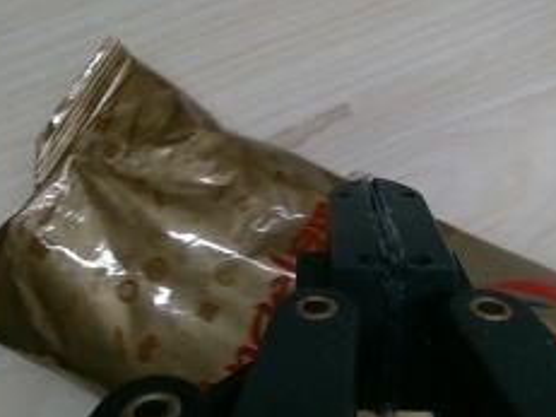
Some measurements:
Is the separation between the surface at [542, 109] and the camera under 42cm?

yes

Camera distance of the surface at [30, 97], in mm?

about 201mm

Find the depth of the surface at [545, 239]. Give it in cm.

about 16.2cm

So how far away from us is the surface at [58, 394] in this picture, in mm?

about 158mm

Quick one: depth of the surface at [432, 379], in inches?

about 3.1in

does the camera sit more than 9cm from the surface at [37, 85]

yes

